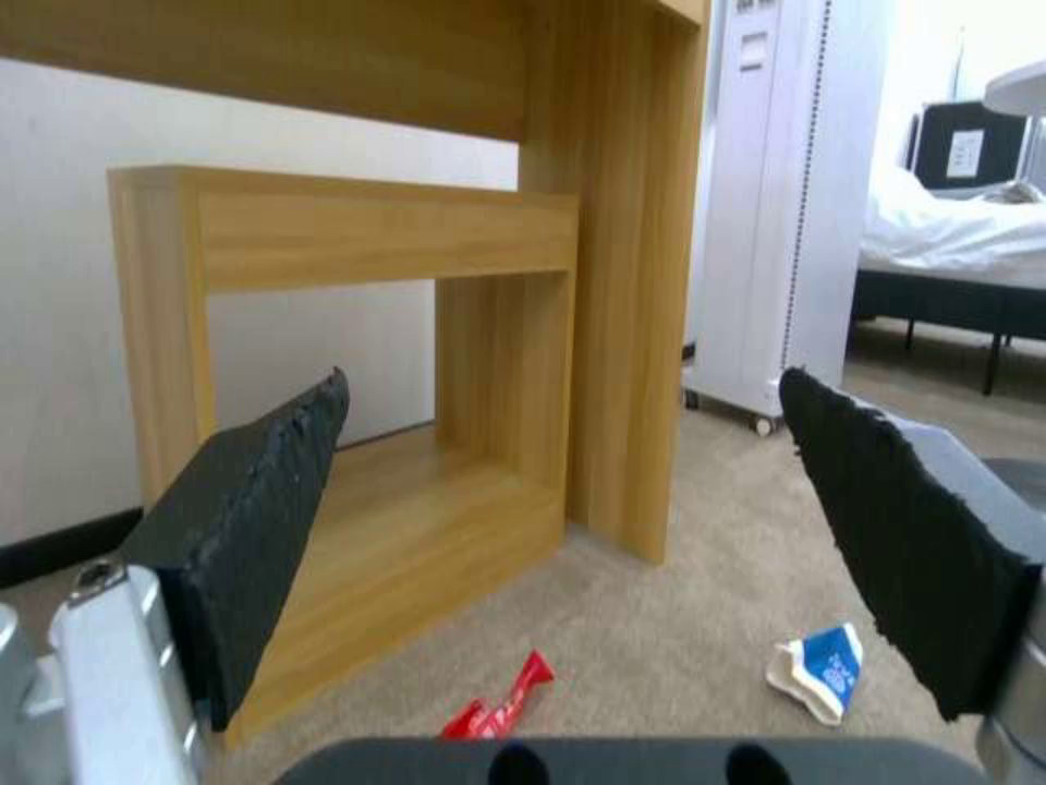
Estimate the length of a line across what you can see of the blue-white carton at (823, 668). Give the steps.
Physical span ≈ 11.3 cm
Edges: (774, 651), (858, 681)
Span in pixels = √((858 - 774)² + (681 - 651)²) = 89 px
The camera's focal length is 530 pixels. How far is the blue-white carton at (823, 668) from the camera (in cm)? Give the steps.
Depth = focal length × physical span / span in pixels = 530 × 11.3 / 89 = 67.3 cm
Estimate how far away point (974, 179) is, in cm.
415.3
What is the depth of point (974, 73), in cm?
452.6
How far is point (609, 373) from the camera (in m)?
0.95
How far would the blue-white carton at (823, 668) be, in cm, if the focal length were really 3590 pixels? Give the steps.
Depth = focal length × physical span / span in pixels = 3590 × 11.3 / 89 = 455.8 cm
